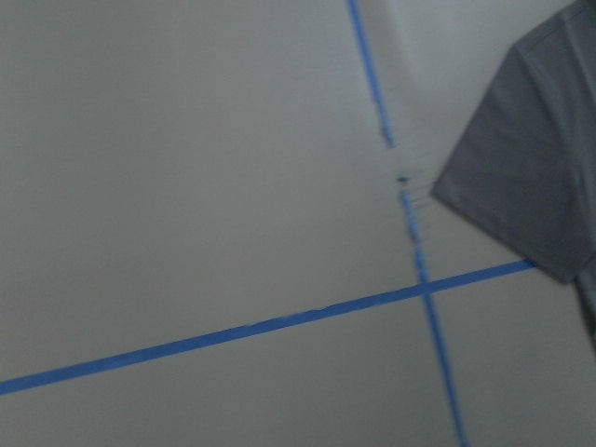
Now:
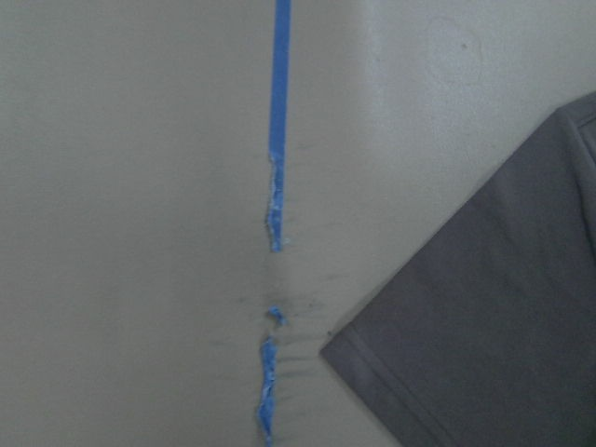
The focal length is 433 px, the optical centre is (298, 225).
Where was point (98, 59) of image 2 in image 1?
[264, 62]
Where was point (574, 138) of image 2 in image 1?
[524, 59]
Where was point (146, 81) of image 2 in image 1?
[295, 70]
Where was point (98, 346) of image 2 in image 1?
[319, 213]
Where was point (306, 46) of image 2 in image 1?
[373, 34]
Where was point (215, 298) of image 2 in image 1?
[370, 177]
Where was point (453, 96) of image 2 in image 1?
[457, 48]
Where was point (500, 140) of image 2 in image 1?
[487, 67]
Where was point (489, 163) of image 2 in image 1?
[485, 80]
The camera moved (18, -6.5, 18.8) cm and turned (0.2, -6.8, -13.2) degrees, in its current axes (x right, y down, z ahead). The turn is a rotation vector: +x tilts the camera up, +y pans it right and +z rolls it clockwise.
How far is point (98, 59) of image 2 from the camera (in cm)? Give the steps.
Same point in image 1: (264, 62)
Lens distortion: small
Corrected for the turn = (264, 62) rotated by (-0.2, 6.8, 13.2) degrees = (353, 66)
Disparity in x = 353 − 98 = 255 px
Pixels from centre = 353 − 298 = 55 px
Depth = (focal length × move right − pixels from centre × move ahead) / disparity = (433 × 18 − 55 × 18.8) / 255 = (7794 − 1034) / 255 = 6760 / 255 = 26.5 cm
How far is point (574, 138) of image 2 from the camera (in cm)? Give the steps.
Same point in image 1: (524, 59)
Lens distortion: small
Corrected for the turn = (524, 59) rotated by (-0.2, 6.8, 13.2) degrees = (629, 114)
Disparity in x = 629 − 574 = 55 px
Pixels from centre = 629 − 298 = 331 px
Depth = (focal length × move right − pixels from centre × move ahead) / disparity = (433 × 18 − 331 × 18.8) / 55 = (7794 − 6222.8) / 55 = 1571.2 / 55 = 28.6 cm
